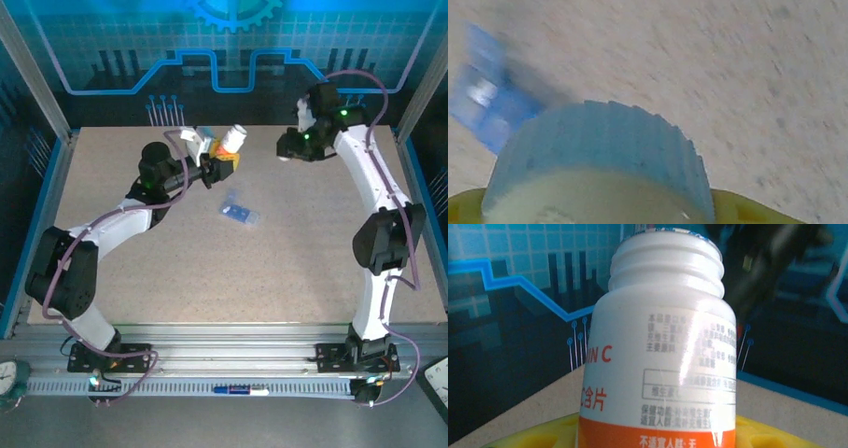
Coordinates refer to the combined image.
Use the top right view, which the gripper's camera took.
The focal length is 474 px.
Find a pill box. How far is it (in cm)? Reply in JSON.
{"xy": [485, 95], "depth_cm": 31.5}
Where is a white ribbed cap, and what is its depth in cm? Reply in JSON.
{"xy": [596, 215], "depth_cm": 7.5}
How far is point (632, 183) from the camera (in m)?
0.072
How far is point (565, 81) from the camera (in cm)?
31.0
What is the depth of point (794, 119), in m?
0.260
